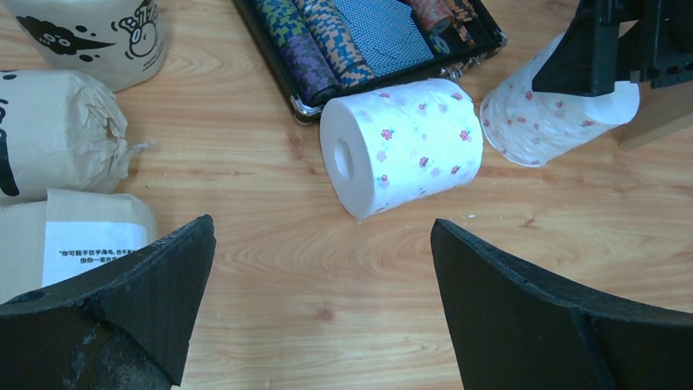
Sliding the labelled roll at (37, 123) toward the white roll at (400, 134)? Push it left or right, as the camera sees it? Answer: Right.
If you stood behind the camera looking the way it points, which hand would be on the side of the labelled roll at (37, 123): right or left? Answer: Left.
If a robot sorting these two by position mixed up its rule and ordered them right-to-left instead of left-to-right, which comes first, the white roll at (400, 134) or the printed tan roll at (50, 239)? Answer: The white roll.
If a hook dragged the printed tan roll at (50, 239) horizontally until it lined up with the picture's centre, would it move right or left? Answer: Right.
